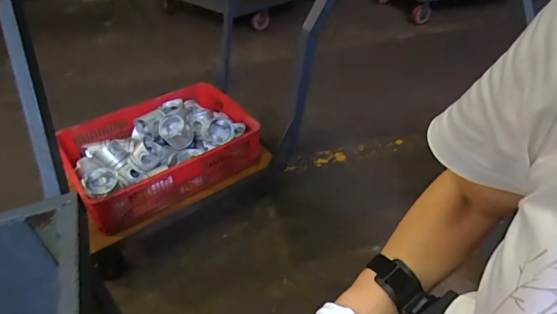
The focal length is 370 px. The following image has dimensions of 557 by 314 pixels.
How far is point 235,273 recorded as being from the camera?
49.98 inches

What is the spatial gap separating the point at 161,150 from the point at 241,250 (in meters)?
0.438

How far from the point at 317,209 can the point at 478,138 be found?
3.534 ft

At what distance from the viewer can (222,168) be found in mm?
1320

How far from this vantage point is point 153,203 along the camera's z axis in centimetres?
118.7

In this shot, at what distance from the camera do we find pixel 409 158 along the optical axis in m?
1.555

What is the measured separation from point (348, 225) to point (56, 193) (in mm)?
952

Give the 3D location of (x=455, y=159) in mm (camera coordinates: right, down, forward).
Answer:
(131, 2, 277)

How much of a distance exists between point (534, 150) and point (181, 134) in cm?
113.8

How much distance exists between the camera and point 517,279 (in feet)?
0.649

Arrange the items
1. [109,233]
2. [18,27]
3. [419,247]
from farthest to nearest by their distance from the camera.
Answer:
[109,233], [18,27], [419,247]

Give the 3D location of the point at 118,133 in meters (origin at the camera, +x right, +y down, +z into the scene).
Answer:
(-0.615, -0.090, 1.436)

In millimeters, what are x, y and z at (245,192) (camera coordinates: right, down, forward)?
(-124, 134, 1397)

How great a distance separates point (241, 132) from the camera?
4.553 ft

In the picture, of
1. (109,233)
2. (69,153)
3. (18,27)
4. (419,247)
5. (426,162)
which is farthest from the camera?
(426,162)

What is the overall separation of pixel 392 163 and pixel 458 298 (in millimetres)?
1222

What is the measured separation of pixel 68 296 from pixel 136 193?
79.0 cm

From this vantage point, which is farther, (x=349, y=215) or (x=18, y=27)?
(x=349, y=215)

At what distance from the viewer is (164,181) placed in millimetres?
1169

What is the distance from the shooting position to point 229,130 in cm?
127.2

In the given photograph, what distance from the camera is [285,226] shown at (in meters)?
1.280

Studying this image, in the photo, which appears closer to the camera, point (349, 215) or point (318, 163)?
point (349, 215)

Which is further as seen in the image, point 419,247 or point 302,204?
point 302,204
